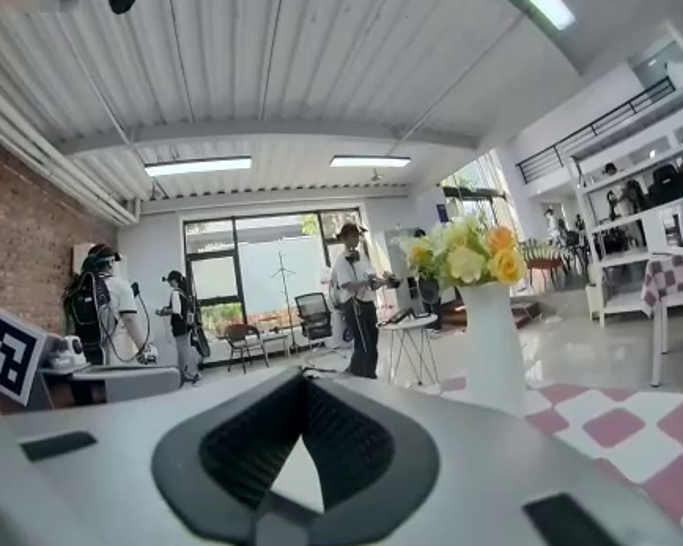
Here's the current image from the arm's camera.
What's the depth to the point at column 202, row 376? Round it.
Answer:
9 ft
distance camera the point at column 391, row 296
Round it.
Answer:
14 ft
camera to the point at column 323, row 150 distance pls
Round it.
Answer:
10 ft
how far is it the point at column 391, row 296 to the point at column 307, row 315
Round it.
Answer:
5 ft
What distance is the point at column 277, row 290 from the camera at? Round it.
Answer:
14 ft
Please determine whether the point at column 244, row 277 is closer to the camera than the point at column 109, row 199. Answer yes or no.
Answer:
no
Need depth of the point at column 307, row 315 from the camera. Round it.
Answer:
12 ft
